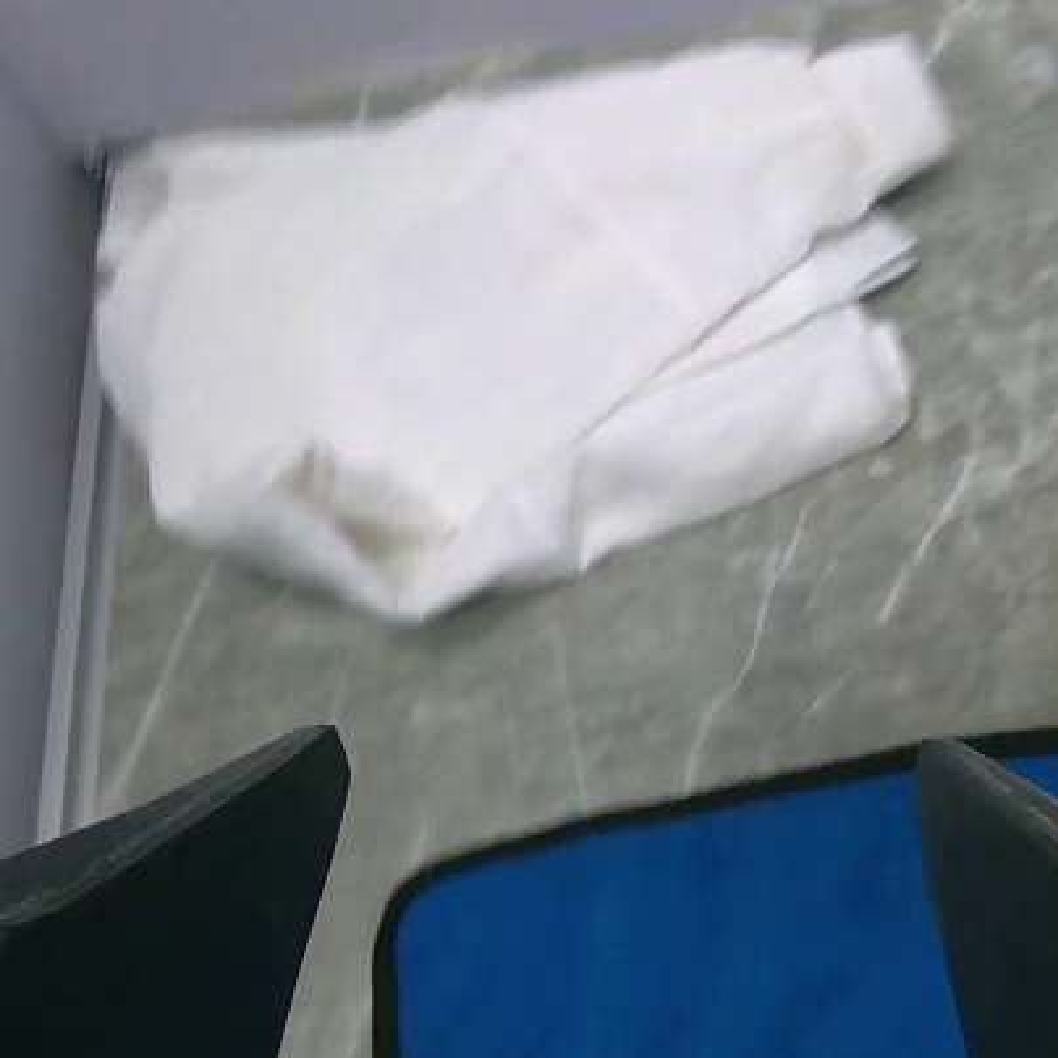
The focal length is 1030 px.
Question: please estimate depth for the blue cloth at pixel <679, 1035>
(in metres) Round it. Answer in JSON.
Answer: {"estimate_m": 0.34}

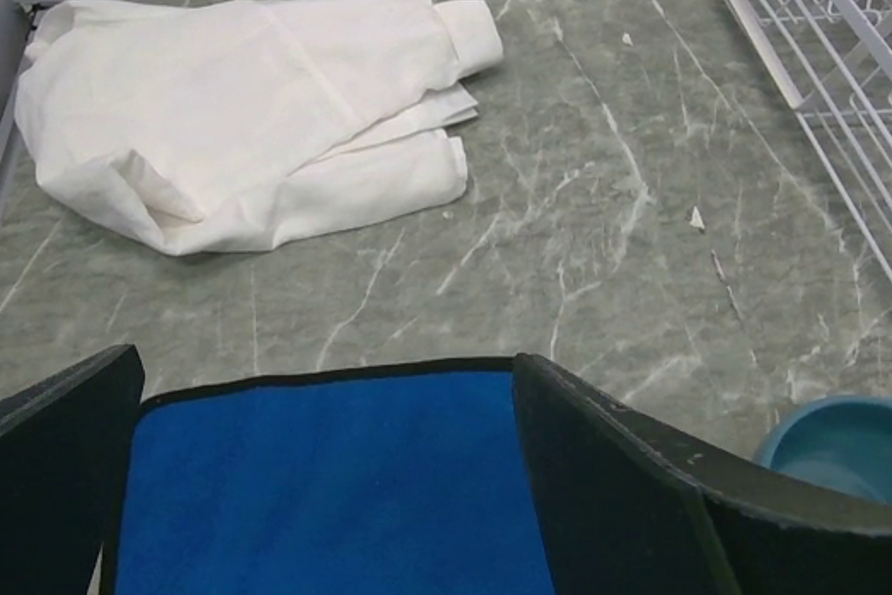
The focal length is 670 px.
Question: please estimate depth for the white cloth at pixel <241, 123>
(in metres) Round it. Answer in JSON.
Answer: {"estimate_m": 0.50}

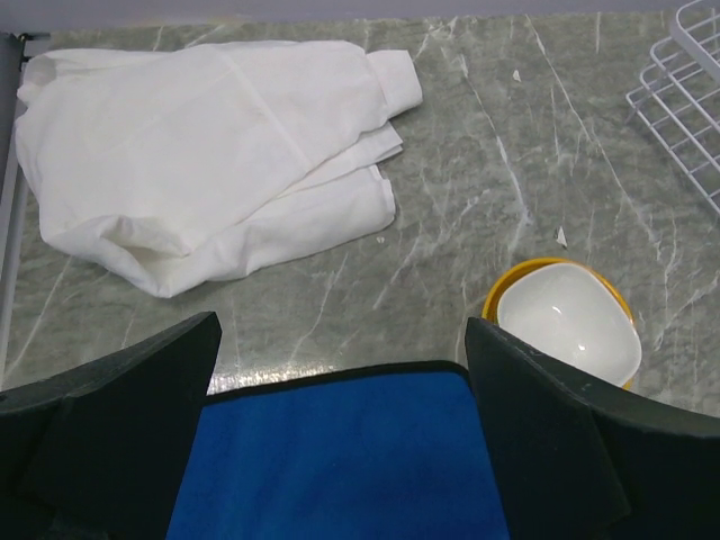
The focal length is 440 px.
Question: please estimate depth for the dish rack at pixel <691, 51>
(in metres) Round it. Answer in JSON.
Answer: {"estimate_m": 0.37}

